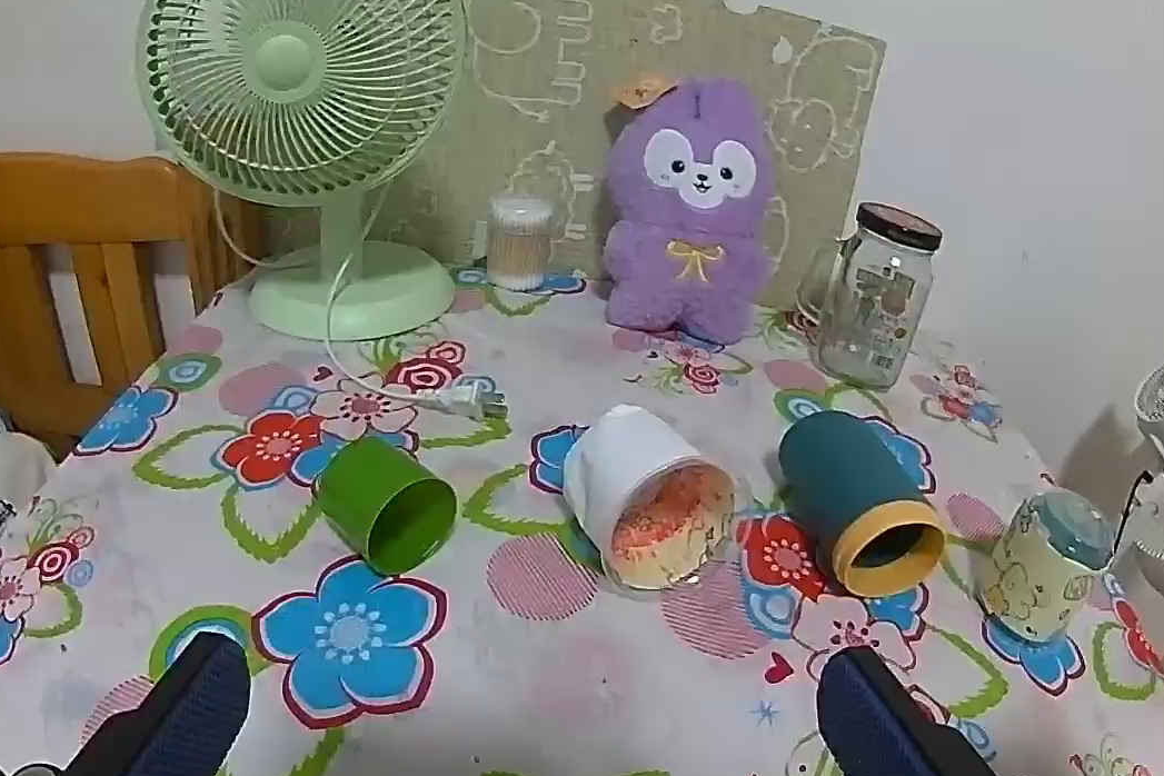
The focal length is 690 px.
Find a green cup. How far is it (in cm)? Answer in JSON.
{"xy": [358, 494], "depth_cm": 30.4}
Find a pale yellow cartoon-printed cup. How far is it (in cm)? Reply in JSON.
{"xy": [1056, 544], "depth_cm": 27.7}
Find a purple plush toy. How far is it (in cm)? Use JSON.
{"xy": [692, 182], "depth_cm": 50.1}
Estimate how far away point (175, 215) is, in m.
0.58
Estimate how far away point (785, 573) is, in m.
0.34
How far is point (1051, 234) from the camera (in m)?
0.55
